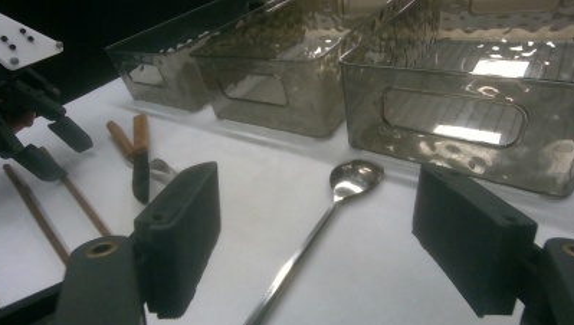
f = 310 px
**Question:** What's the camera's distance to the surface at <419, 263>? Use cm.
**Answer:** ~17.8 centimetres.

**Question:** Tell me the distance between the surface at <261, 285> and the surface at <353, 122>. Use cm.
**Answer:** ~14.0 centimetres.

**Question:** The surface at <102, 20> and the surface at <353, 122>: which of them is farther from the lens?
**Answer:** The surface at <102, 20>.

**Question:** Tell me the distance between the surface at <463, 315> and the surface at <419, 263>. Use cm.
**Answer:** ~3.3 centimetres.

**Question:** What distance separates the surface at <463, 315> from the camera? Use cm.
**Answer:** ~15.2 centimetres.

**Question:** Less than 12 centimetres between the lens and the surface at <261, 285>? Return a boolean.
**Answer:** False

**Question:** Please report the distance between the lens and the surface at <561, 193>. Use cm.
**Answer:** ~18.7 centimetres.

